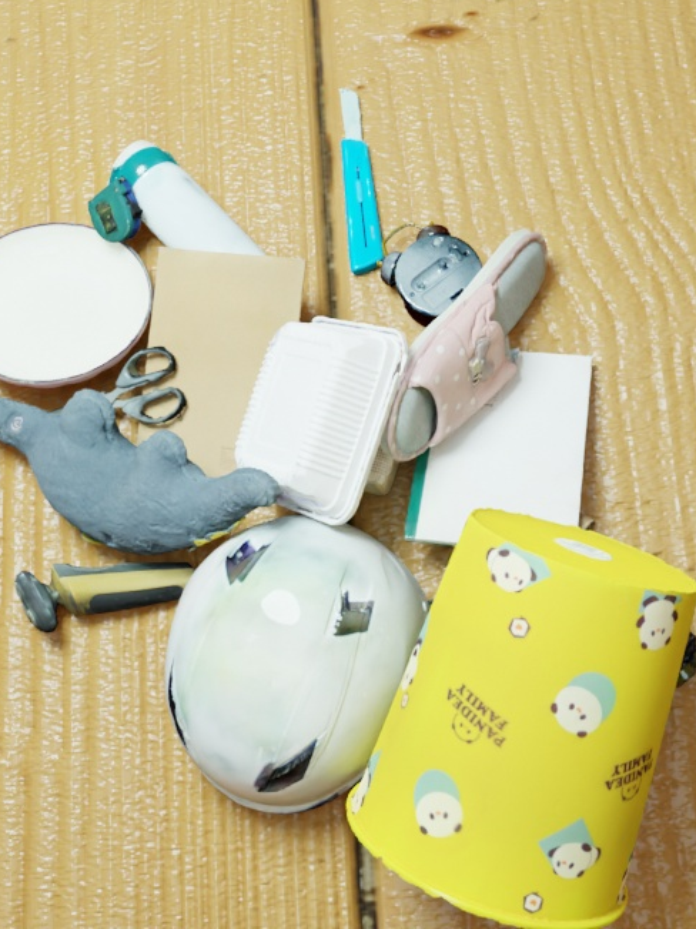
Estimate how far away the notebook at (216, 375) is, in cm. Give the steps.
Opposite edges: (222, 253), (222, 474)
Actual span parallel to the image plane ≈ 20.5 cm
Span in pixels = 474 − 253 = 221 px
Focal length ≈ 1310 px
Distance from the camera = focal length × actual span ÷ span in pixels = 1310 × 20.5 ÷ 221 = 121.5 cm
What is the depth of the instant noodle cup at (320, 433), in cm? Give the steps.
Opposite edges: (351, 321), (286, 507)
Actual span parallel to the image plane ≈ 16.9 cm
Span in pixels = √((351 − 286)² + (507 − 321)²) = 197 px
Distance from the camera = focal length × actual span ÷ span in pixels = 1310 × 16.9 ÷ 197 = 112.4 cm
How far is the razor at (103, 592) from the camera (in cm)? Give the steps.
Opposite edges: (22, 605), (191, 566)
Actual span parallel to the image plane ≈ 15.8 cm
Span in pixels = √((191 − 22)² + (605 − 566)²) = 173 px
Distance from the camera = focal length × actual span ÷ span in pixels = 1310 × 15.8 ÷ 173 = 119.6 cm
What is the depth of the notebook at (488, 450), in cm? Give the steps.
Opposite edges: (405, 536), (590, 357)
Actual span parallel to the image plane ≈ 23.3 cm
Span in pixels = √((590 − 405)² + (536 − 357)²) = 257 px
Distance from the camera = focal length × actual span ÷ span in pixels = 1310 × 23.3 ÷ 257 = 118.8 cm
